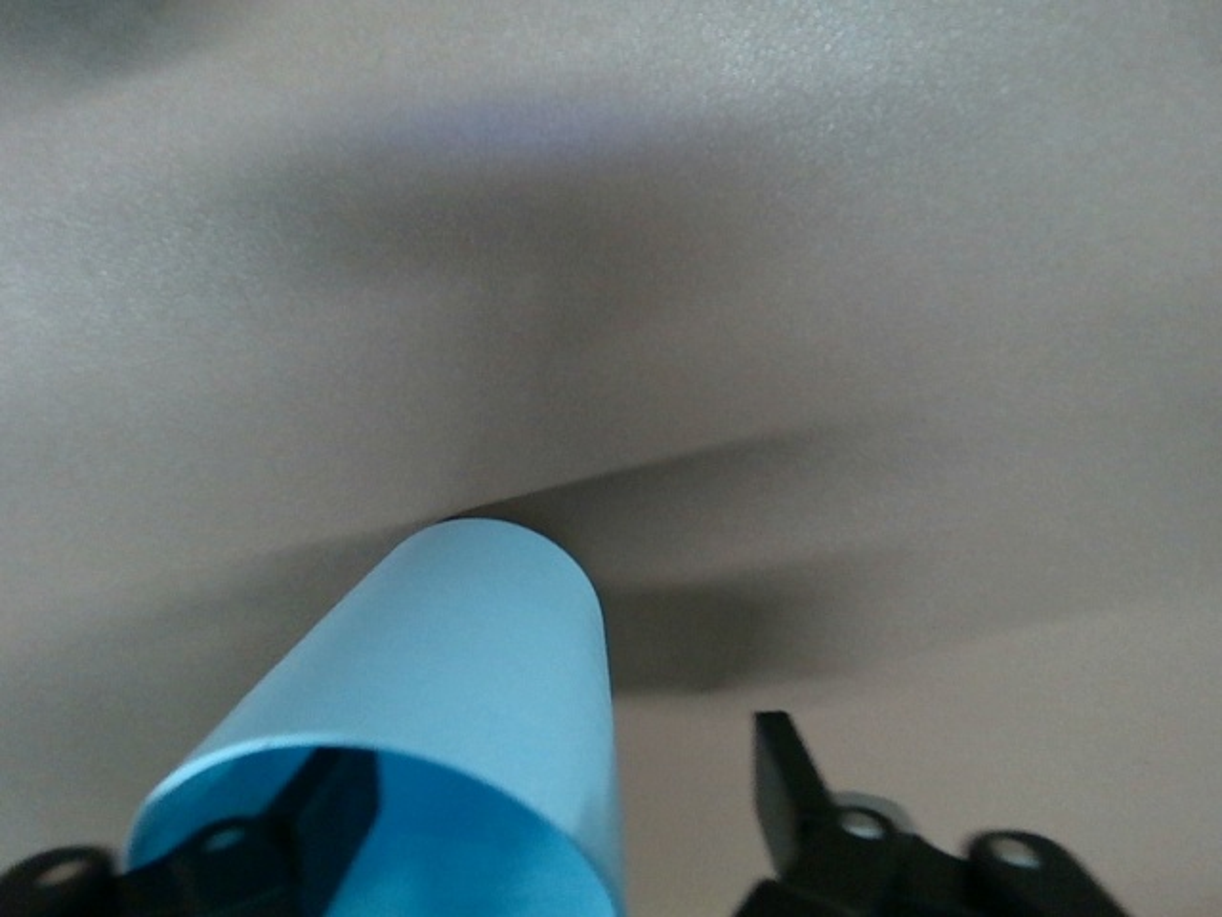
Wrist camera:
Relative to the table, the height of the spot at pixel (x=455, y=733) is 3.1 inches.
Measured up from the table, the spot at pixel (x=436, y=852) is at 2.0 inches.
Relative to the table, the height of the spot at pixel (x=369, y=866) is 2.2 inches.
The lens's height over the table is 6.4 inches.
